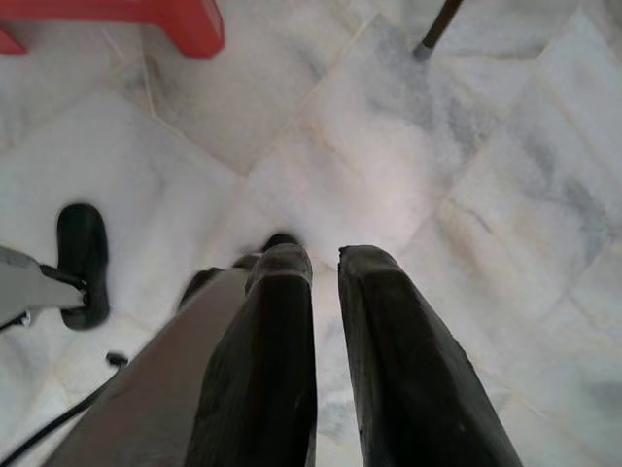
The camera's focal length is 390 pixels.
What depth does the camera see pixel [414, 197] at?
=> Pixel [414, 197] is at a depth of 64.8 cm.
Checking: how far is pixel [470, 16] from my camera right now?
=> Looking through the camera, pixel [470, 16] is about 62.7 cm away.
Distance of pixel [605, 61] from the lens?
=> Relative to the camera, pixel [605, 61] sits at a depth of 65.4 cm.
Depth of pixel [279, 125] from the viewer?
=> The range from the camera to pixel [279, 125] is 61.9 cm.
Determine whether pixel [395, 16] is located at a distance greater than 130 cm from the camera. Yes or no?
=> No
